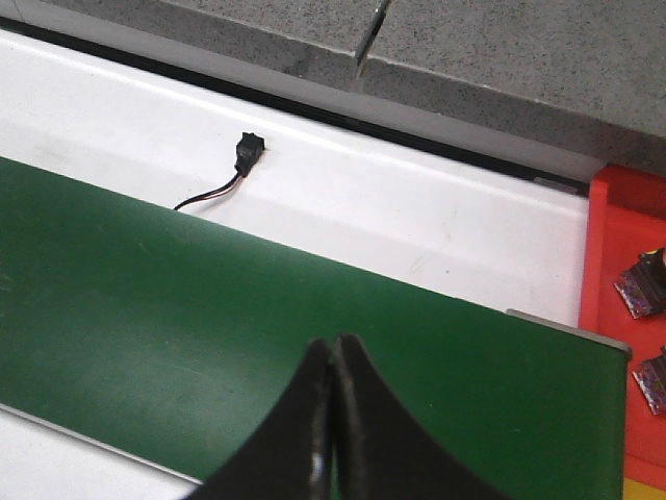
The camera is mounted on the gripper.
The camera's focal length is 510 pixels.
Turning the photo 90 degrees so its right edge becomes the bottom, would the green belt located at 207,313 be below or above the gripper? above
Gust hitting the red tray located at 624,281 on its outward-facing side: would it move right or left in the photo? left
